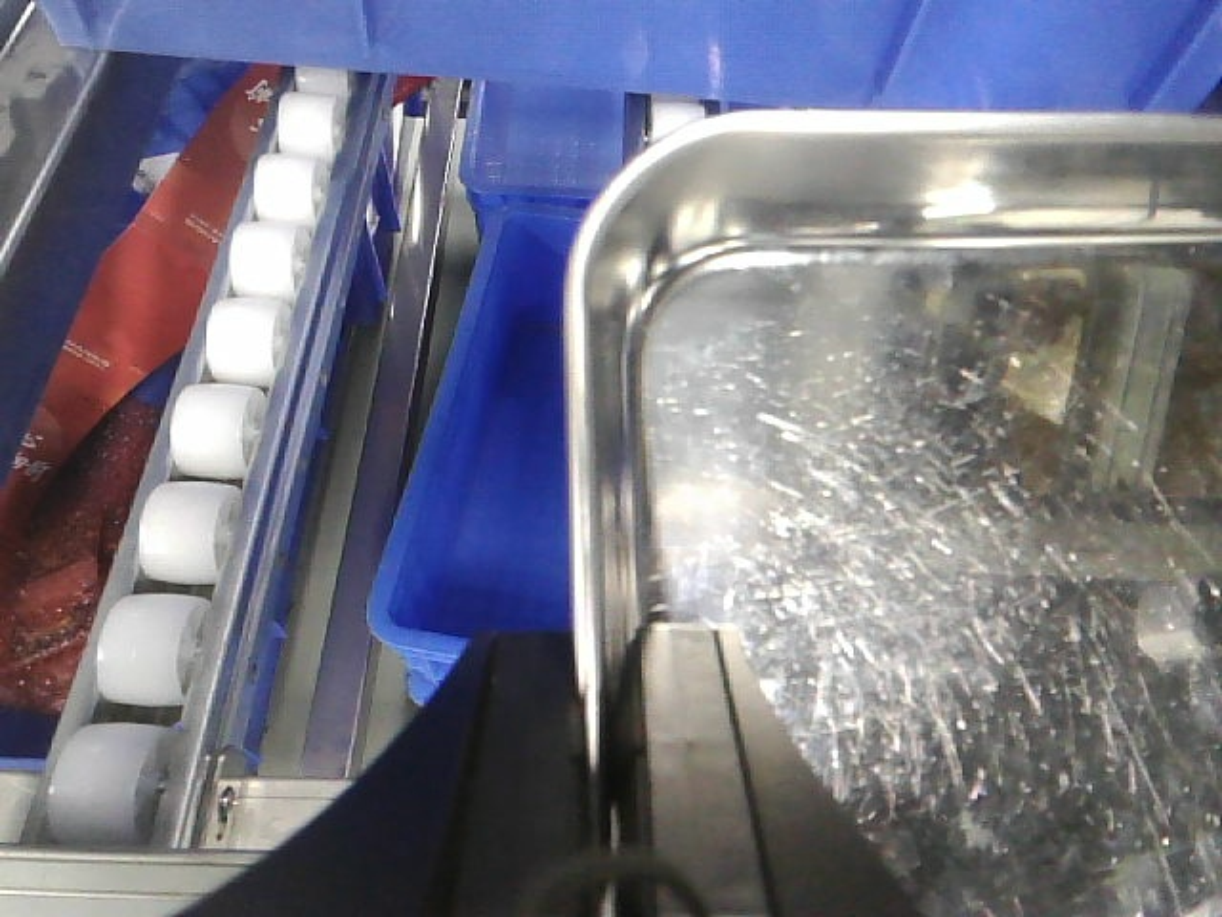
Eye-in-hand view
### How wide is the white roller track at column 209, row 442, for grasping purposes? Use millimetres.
The white roller track at column 209, row 442 is approximately 27 millimetres in width.

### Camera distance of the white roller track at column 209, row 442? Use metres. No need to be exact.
The camera is separated from the white roller track at column 209, row 442 by 0.29 metres.

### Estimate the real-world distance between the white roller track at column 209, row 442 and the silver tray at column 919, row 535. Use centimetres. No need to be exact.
Straight-line distance, the white roller track at column 209, row 442 to the silver tray at column 919, row 535: 22 centimetres.

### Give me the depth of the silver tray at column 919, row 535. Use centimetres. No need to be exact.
In this image, the depth of the silver tray at column 919, row 535 is roughly 15 centimetres.

